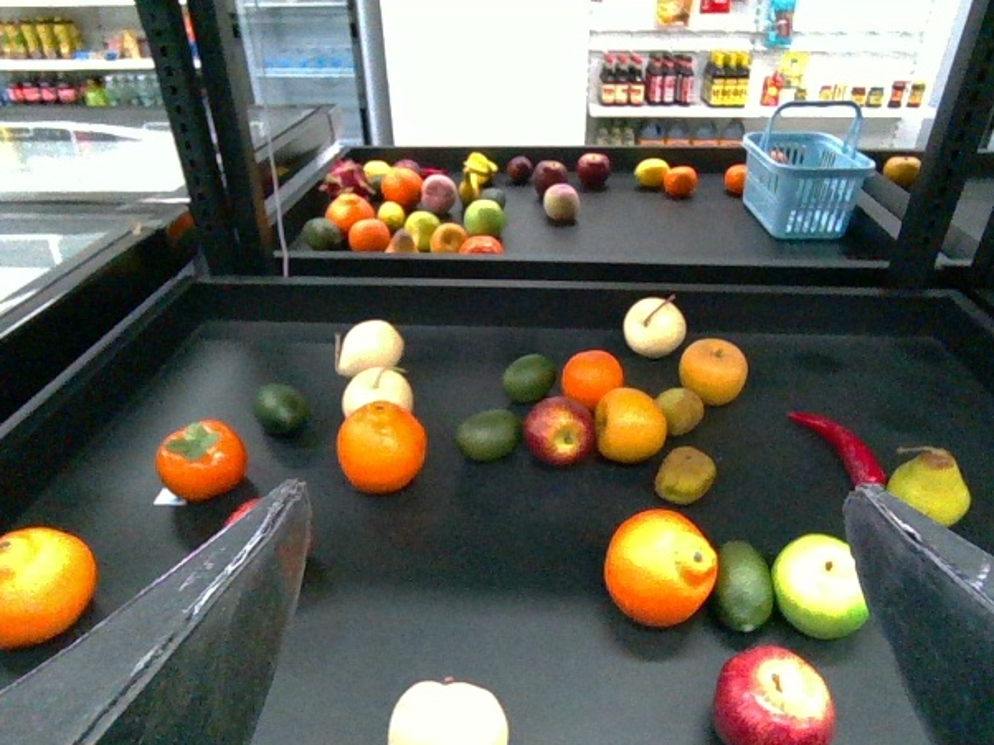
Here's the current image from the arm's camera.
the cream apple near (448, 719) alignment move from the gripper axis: Left by 0.057 m; down by 0.366 m.
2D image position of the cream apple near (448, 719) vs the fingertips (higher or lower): Lower.
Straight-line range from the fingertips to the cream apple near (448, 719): 0.415 m.
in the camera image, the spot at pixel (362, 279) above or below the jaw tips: Above.
